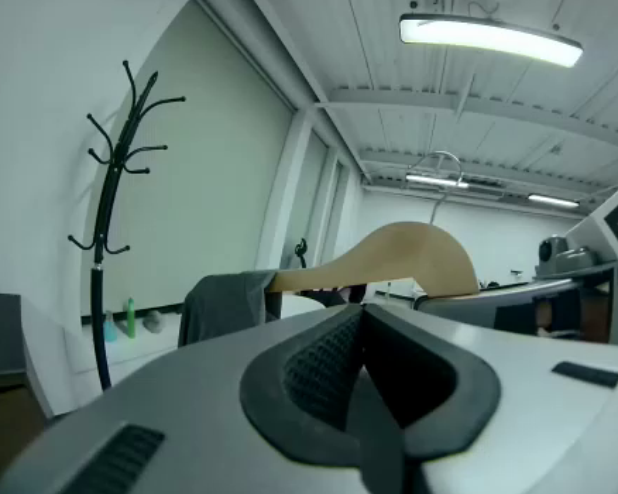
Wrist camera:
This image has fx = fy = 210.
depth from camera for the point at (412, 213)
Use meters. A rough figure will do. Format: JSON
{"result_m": 3.87}
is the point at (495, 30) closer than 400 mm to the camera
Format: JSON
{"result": false}
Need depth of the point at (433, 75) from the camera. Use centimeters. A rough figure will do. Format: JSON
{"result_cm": 133}
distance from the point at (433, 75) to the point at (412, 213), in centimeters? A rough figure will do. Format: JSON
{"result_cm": 288}
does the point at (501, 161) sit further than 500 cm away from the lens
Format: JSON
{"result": false}
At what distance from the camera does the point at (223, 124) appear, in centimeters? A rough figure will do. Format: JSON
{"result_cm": 148}
